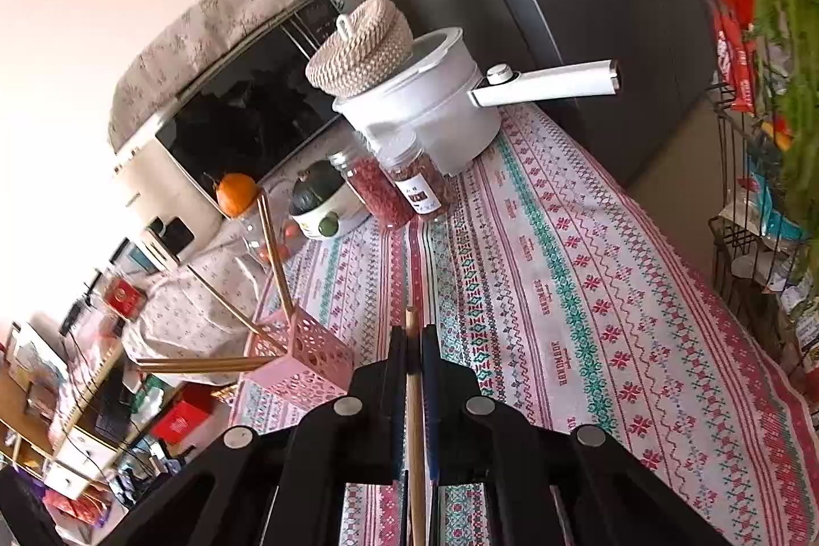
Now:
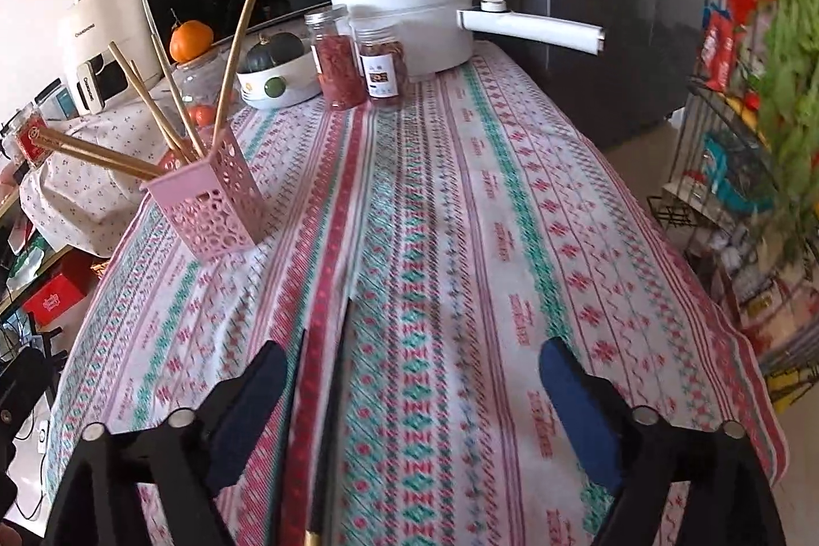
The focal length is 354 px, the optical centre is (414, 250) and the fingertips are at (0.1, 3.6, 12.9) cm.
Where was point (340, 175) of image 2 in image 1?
[410, 309]
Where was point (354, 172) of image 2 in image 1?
[422, 305]
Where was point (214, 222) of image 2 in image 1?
[313, 389]
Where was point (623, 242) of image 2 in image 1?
[673, 334]
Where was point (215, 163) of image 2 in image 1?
[297, 351]
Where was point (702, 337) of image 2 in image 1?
[749, 421]
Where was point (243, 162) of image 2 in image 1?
[322, 327]
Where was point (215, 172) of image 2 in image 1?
[300, 361]
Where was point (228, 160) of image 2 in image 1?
[308, 337]
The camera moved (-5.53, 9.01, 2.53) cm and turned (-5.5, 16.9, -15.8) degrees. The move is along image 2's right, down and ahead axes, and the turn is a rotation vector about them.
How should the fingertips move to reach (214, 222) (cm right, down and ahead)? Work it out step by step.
In image 1: (313, 389)
Lens distortion: too large to triangulate
Estimated depth ≈ 26.9 cm
Right of the camera ≈ -17.2 cm
Down from the camera ≈ -2.5 cm
From the fingertips = (right, down, depth) - fingertips = (-17.2, -2.5, 26.9) - (0.1, 3.6, 12.9) = (-17.3, -6.1, 14.0) cm
Between the fingers? no
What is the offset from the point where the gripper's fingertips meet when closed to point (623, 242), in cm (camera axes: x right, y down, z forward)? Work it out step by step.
In image 1: (673, 334)
Lens distortion: too large to triangulate
Estimated depth ≈ 23.9 cm
Right of the camera ≈ 16.2 cm
Down from the camera ≈ -0.7 cm
From the fingertips = (right, down, depth) - fingertips = (16.2, -0.7, 23.9) - (0.1, 3.6, 12.9) = (16.1, -4.3, 11.0) cm
Between the fingers? no
